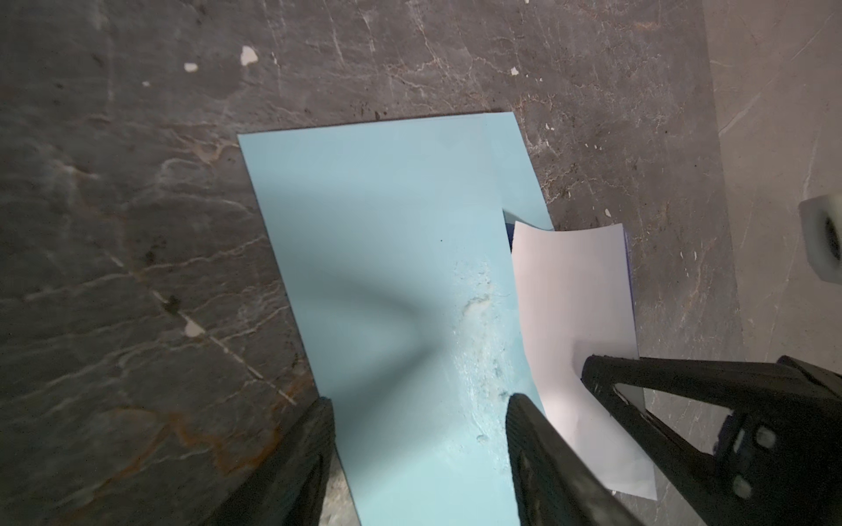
[INFO] the white sheet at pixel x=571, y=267 left or right of hand: Right
[INFO] fingers to the white sheet forward along the tool axis: 3.1 inches
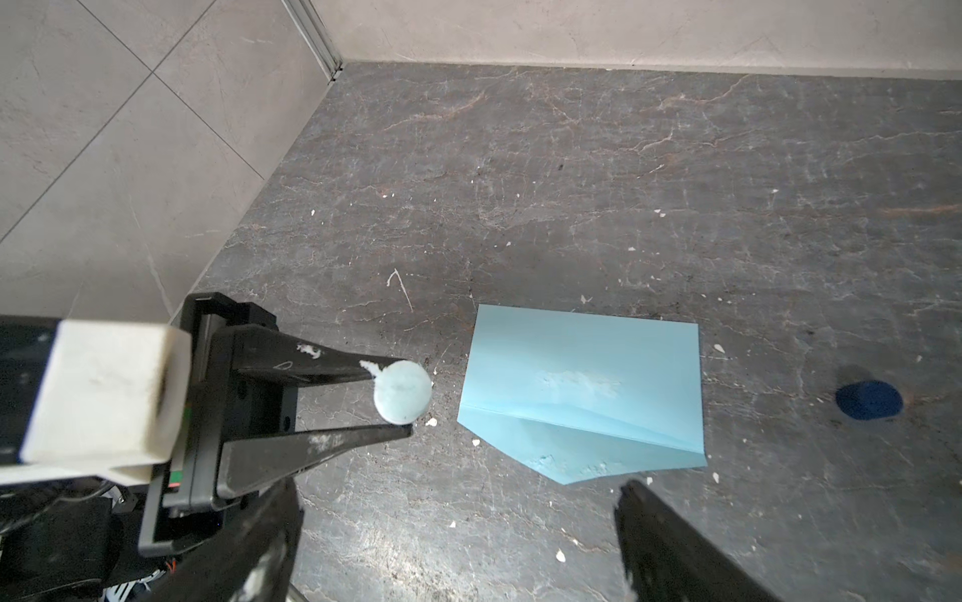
[INFO] the light blue envelope left or right of hand: Right
[INFO] fingers to the light blue envelope forward along the tool axis: 7.6 inches
